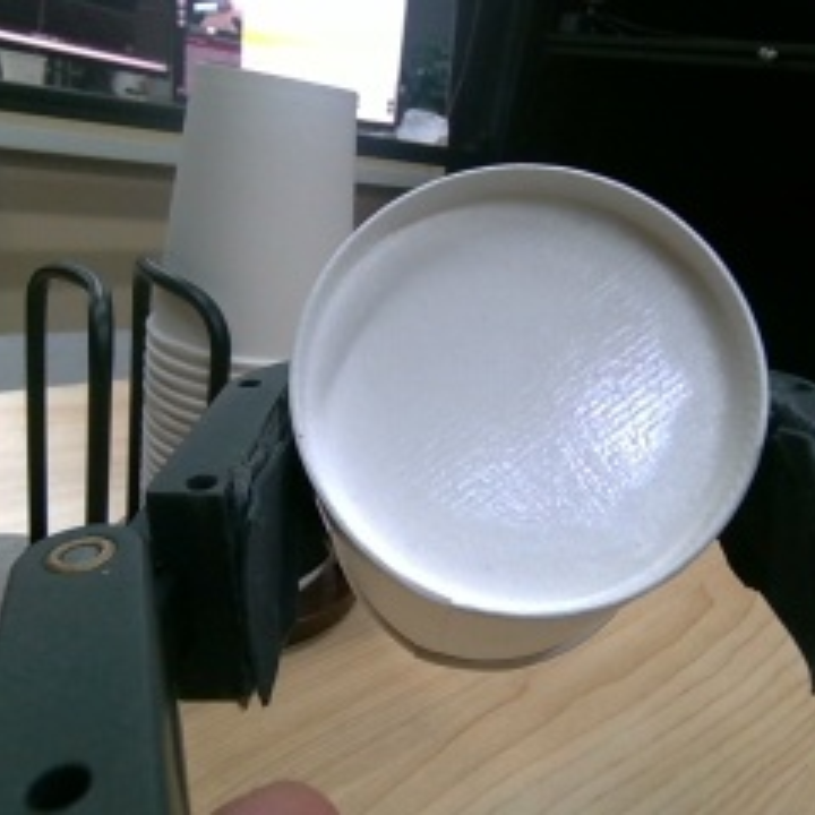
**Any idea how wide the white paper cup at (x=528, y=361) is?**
5.9 centimetres

